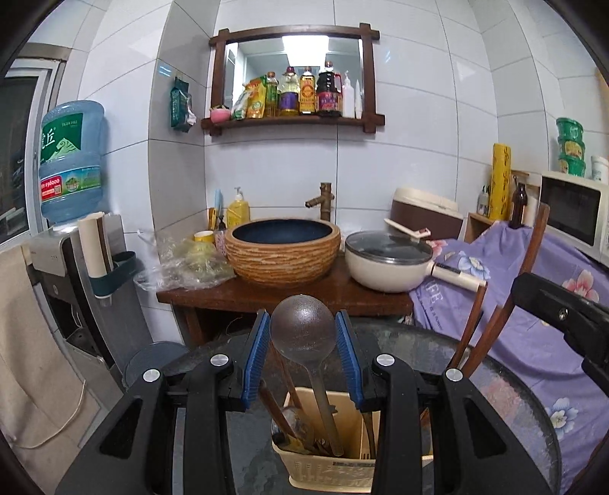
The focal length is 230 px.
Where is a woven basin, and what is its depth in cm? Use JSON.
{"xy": [278, 251], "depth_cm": 60.5}
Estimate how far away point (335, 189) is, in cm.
96.2
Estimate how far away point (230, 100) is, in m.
0.848
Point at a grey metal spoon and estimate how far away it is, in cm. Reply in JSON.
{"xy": [303, 330], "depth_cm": 11.5}
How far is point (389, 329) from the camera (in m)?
0.506
